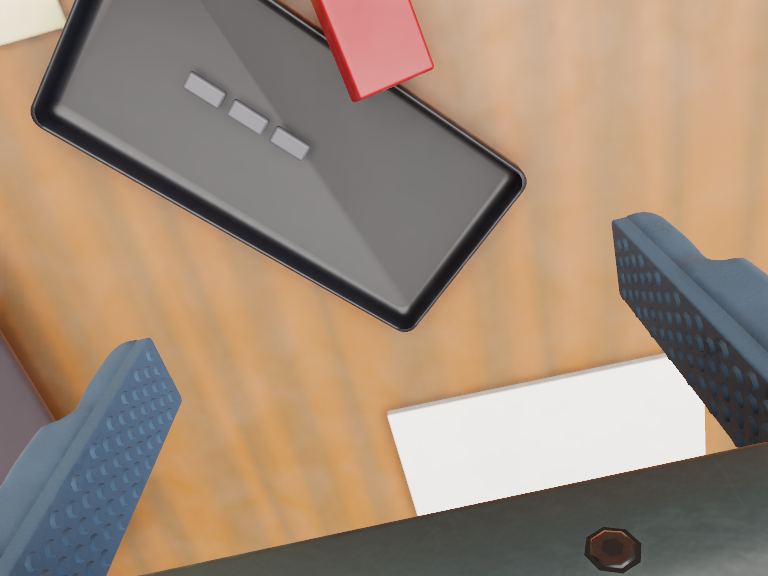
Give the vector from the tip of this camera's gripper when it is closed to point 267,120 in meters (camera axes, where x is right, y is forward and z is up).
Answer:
(-0.073, 0.245, 0.112)

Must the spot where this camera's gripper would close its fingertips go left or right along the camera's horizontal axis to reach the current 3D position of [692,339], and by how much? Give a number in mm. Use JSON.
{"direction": "right", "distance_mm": 53}

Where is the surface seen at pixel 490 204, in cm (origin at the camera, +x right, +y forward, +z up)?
(7.2, 43.1, 5.7)

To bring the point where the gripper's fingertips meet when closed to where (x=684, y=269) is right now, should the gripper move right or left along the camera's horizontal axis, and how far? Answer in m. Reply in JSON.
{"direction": "right", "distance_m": 0.055}

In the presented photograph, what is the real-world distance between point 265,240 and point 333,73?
120 millimetres

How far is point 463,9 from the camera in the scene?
1.245 feet

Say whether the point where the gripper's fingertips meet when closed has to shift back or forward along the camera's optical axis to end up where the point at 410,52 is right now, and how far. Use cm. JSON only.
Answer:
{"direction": "forward", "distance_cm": 18.6}

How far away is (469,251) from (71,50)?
276 millimetres

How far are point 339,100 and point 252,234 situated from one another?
0.352 ft

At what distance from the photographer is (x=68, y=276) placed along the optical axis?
454 mm

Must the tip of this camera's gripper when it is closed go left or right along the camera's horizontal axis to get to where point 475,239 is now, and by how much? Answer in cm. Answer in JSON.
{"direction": "right", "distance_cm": 6.2}

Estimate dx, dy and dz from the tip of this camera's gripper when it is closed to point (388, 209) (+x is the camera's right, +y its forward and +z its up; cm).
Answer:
(0.3, 28.0, 6.0)

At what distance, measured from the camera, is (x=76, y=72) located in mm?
388

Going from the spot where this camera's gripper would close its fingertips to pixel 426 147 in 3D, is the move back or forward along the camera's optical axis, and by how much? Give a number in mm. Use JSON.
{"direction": "forward", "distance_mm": 261}

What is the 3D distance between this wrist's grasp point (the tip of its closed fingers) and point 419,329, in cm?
32.9

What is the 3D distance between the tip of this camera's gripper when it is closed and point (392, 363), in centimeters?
34.5

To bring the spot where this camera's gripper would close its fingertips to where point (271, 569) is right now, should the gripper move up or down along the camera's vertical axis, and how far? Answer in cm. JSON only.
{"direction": "down", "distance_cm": 2.2}

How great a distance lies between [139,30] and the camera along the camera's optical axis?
1.241 ft

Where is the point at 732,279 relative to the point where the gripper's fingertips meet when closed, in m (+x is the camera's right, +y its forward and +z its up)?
(0.060, -0.045, 0.008)

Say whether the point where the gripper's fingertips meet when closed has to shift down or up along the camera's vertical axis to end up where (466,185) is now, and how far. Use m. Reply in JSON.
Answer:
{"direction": "up", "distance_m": 0.075}
